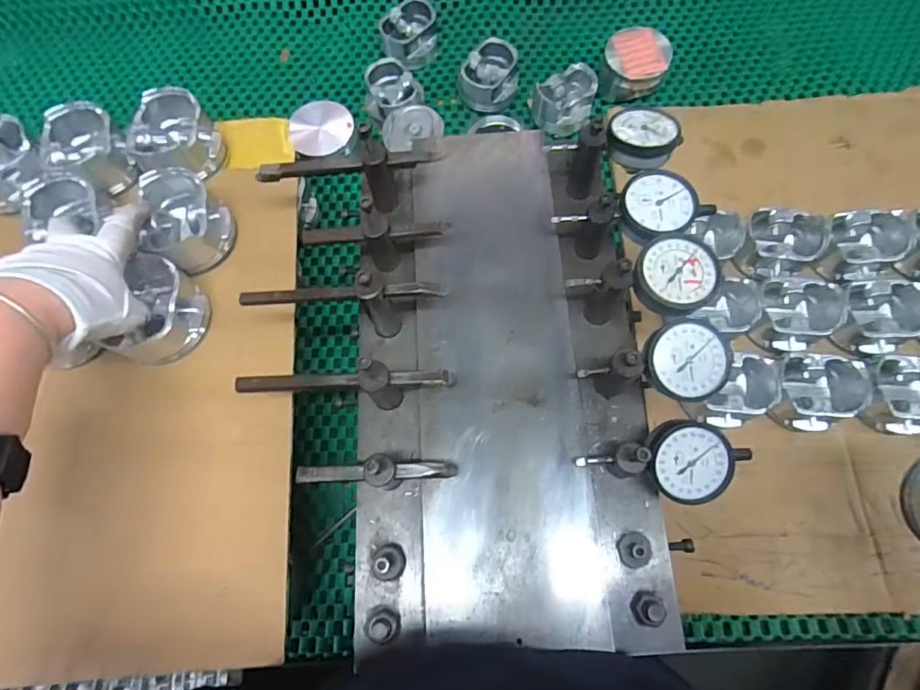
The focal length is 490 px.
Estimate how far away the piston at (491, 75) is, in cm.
62.8
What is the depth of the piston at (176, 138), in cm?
46.9
